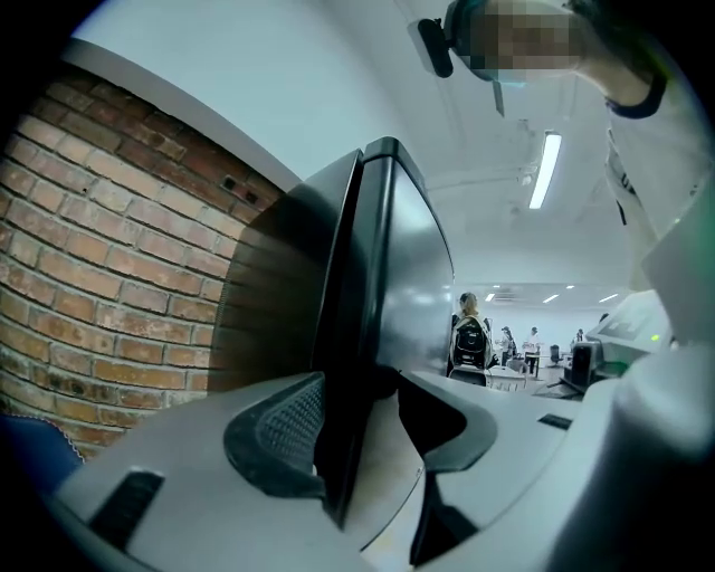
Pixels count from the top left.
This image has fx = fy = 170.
camera range to the point at (449, 187): 176.1 centimeters
true distance the point at (336, 186) to the point at (457, 333): 148.2 centimeters
depth to the point at (391, 337): 11.5 centimeters
the point at (385, 212) camera distance: 11.6 centimeters
distance from the point at (442, 190) to the point at (385, 212): 233.2 centimeters
depth at the point at (442, 190): 184.0 centimeters
the point at (412, 234) distance to camera: 13.8 centimeters
the point at (457, 333) distance from lens: 127.1 centimeters
